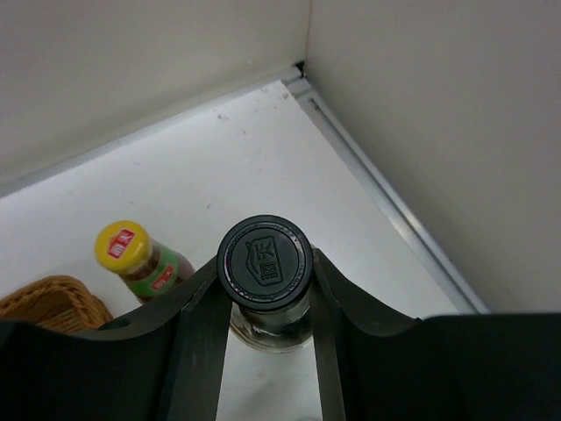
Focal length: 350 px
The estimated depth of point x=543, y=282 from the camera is 35.3 cm.
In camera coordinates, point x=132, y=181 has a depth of 44.3 cm.
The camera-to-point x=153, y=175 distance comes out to 44.8 cm.
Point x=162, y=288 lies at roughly 25.6 cm from the camera.
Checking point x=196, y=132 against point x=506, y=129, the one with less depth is point x=506, y=129.
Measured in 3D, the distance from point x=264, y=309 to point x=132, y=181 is 38.5 cm.
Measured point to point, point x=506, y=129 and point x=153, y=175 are 39.7 cm apart.
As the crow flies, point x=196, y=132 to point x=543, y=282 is 45.1 cm.
